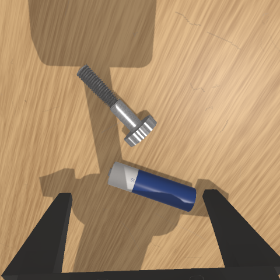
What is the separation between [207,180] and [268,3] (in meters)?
0.092

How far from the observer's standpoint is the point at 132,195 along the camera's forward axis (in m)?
0.143

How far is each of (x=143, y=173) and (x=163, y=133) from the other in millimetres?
25

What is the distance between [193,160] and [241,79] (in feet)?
0.162

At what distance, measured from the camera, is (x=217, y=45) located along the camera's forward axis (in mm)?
110

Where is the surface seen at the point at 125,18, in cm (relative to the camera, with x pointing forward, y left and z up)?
(11.0, 0.7, 6.0)

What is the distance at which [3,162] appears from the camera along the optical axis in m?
0.145

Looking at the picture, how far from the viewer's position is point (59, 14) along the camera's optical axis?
0.366 ft

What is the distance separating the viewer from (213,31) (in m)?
0.108

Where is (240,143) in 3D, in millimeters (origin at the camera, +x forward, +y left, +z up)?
(125, -55, -2)

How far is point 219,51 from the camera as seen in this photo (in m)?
0.111

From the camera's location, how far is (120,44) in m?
0.114

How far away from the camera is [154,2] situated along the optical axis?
106 millimetres

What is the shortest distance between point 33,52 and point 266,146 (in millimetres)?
138

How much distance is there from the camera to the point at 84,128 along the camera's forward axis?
5.15 inches

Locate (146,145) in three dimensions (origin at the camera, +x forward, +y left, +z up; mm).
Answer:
(131, -4, -3)
